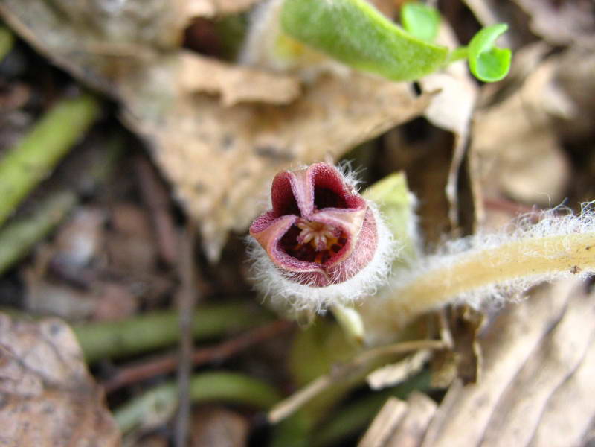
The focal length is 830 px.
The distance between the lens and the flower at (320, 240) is 3.1 inches.
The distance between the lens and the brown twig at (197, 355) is 4.2 inches.
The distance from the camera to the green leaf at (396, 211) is 3.6 inches.
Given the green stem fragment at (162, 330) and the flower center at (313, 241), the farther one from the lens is the green stem fragment.
